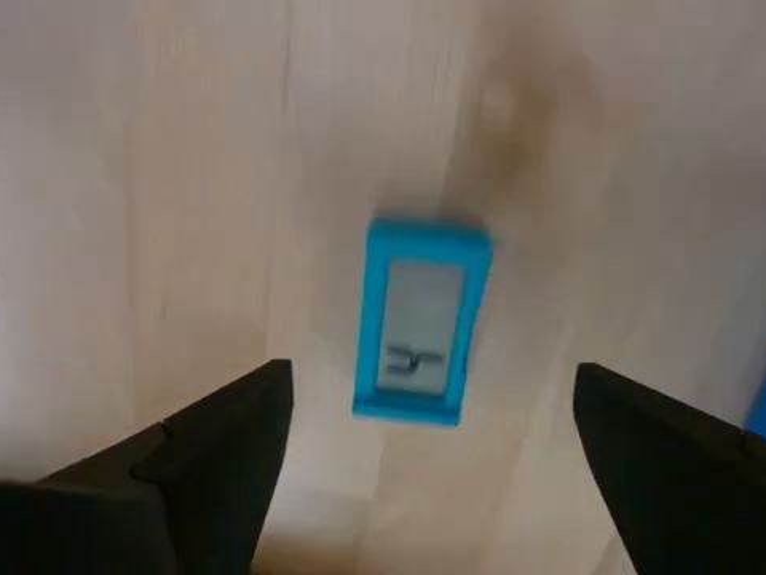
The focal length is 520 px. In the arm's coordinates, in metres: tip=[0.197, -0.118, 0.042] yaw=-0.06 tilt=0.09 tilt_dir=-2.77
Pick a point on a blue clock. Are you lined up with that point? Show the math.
Blue clock: pixel (430, 256)
Going straight down, the gripper lands at: (431, 290)
Gap right in the image ≈ -0.001 m
Gap up in the image ≈ 0.013 m
Image right, in the arm's axes = (cos(yaw), sin(yaw)) = (cos(-0.06), sin(-0.06)) = (0.998, -0.060)
Image up, in the arm's axes = (-sin(yaw), cos(yaw)) = (0.060, 0.998)
Move = gap right * image right + gap up * image up = -0.001 * (0.998, -0.060) + 0.013 * (0.060, 0.998) = (0.000, 0.013) m
New position = tip + move = (0.197, -0.118) + (0.000, 0.013) = (0.197, -0.105) m
Length of the move = sqrt(0.000^2 + 0.013^2) = 0.013 m
Lined up (within 0.02 m)? 0.013 < 0.02, so yes
